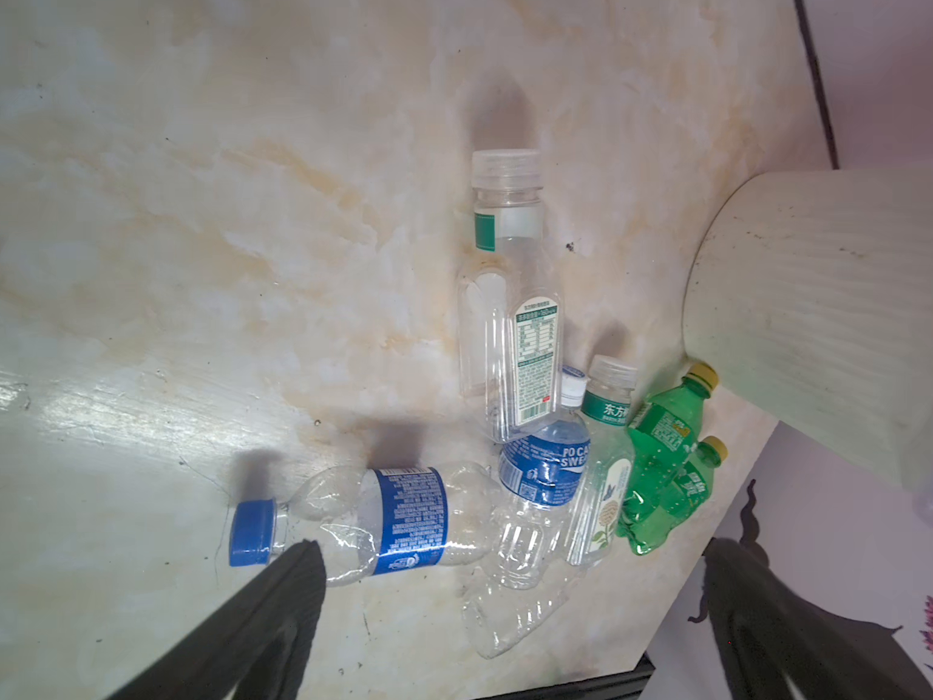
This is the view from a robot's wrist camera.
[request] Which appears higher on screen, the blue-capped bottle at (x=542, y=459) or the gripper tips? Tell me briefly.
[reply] The blue-capped bottle at (x=542, y=459) is higher in the picture.
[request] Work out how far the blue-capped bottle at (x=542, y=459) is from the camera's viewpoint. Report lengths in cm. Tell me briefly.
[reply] The camera is 29.0 cm from the blue-capped bottle at (x=542, y=459).
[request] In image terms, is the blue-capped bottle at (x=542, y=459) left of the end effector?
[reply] no
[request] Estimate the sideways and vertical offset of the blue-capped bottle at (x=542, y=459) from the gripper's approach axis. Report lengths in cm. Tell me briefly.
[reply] You'd move 2.6 cm to the right and 11.7 cm down.
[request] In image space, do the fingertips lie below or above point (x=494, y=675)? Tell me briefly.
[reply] In the image, the fingertips are above point (x=494, y=675).
